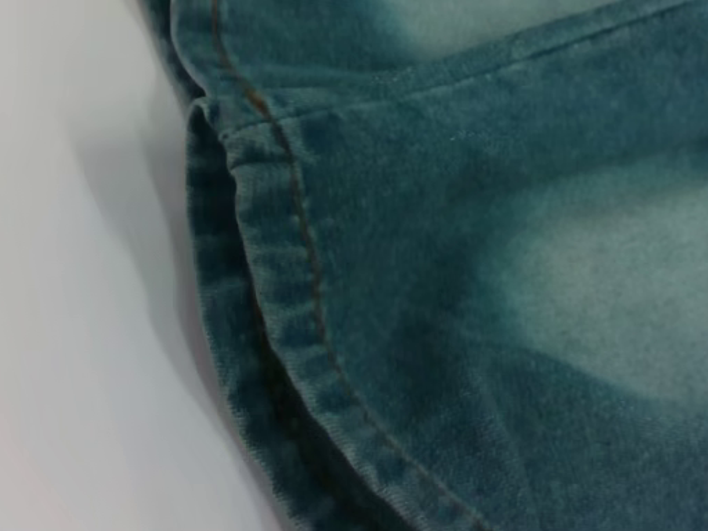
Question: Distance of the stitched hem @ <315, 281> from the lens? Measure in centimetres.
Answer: 21.0 centimetres

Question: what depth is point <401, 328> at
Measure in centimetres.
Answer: 22.6 centimetres

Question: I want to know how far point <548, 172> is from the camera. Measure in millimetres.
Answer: 264 millimetres

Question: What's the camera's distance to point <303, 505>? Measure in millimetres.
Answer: 195 millimetres

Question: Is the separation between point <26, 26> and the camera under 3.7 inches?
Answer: No

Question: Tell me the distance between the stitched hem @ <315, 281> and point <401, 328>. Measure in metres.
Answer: 0.030 metres

